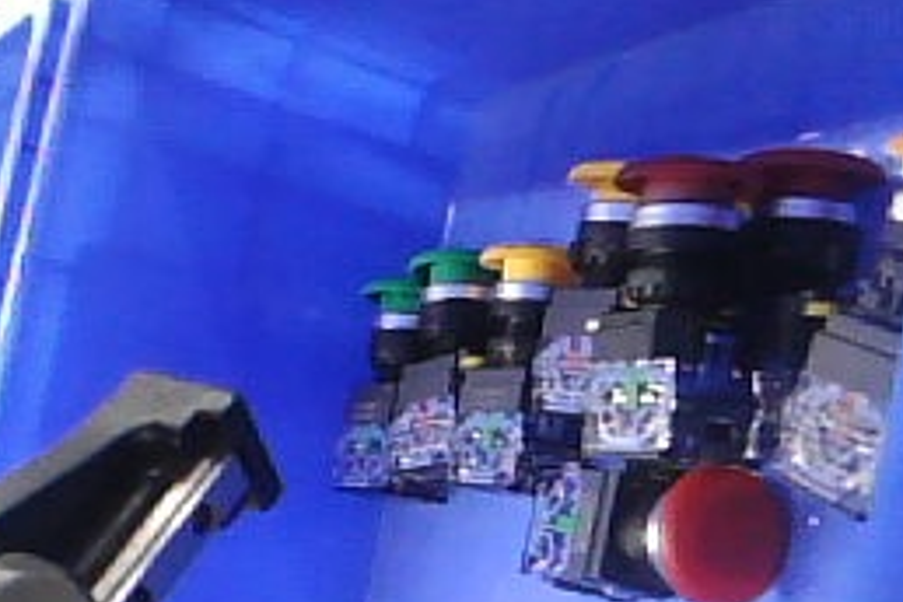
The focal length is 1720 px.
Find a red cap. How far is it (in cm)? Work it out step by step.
Position in the image: (715, 526)
Edge pixels: (649, 537), (789, 537)
Size in the image = 789 - 649 = 140 px
True size ≈ 3.5 cm
Distance = focal length × true size / size in the image = 1720 × 3.5 / 140 = 43.0 cm
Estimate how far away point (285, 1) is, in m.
0.590
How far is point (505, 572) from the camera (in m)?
0.567
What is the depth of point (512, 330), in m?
0.546
